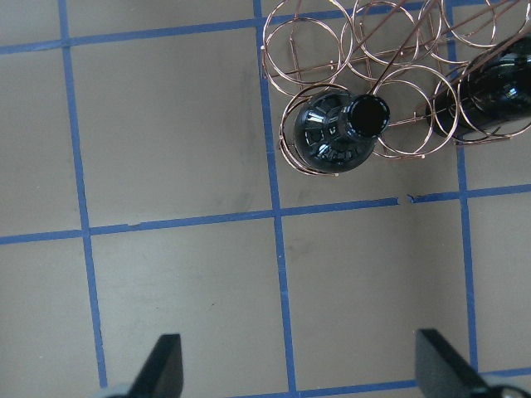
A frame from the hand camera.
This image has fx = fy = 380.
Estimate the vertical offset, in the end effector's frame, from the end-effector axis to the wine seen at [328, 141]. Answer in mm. Go 91 mm up.
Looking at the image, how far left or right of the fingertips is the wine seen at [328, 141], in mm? Best guess: 35 mm right.
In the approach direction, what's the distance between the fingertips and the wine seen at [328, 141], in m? 0.147 m ahead.
